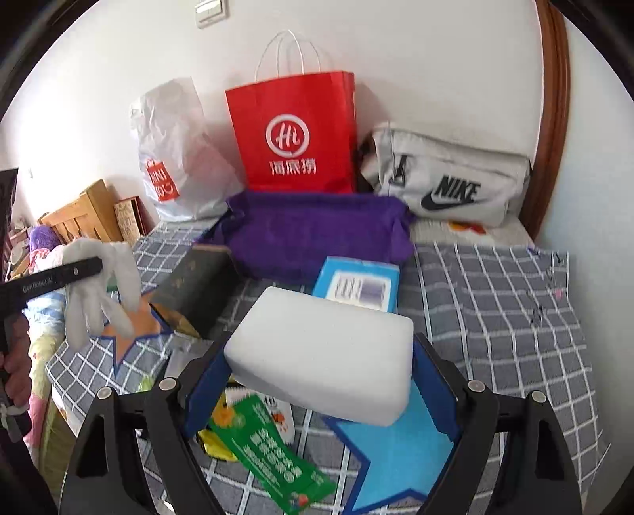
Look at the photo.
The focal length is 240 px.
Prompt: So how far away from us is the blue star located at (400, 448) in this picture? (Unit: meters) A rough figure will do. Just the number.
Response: 0.18

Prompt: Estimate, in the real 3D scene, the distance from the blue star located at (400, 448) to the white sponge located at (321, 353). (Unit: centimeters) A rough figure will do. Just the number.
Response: 17

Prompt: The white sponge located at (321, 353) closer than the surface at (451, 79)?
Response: Yes

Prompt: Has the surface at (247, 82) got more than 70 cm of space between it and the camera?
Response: No

